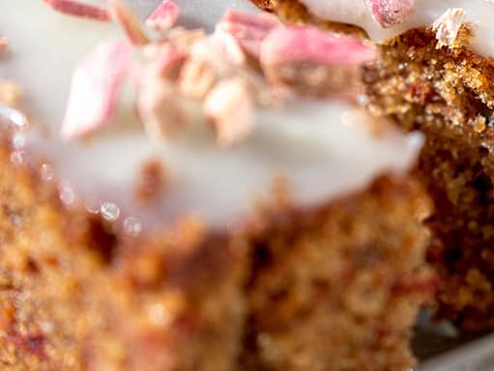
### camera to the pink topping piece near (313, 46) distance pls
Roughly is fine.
Maybe 19 centimeters.

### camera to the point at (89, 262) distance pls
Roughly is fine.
Maybe 18 centimeters.

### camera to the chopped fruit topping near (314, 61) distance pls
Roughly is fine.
Maybe 19 centimeters.

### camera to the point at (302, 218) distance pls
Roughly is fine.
Maybe 18 centimeters.

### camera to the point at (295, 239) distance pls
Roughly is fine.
Maybe 18 centimeters.

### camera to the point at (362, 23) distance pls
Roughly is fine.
Maybe 20 centimeters.

